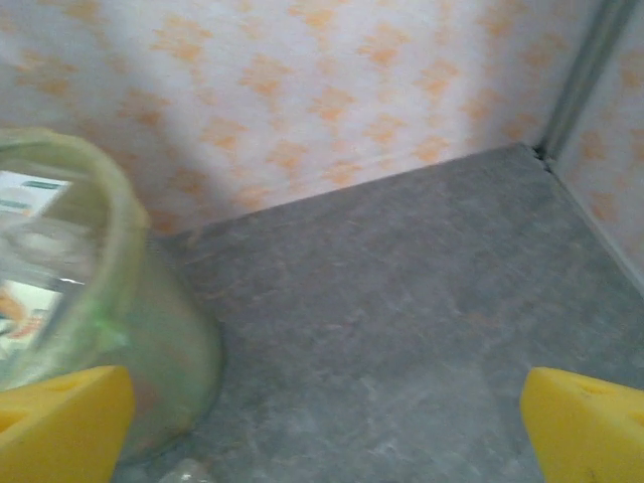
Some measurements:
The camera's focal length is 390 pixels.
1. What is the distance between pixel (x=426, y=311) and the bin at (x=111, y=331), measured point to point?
36.3 cm
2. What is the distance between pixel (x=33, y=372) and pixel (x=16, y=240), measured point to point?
7.9 cm
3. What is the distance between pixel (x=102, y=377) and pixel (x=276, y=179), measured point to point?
51.8 cm
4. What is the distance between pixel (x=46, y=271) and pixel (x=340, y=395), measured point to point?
33.5 cm
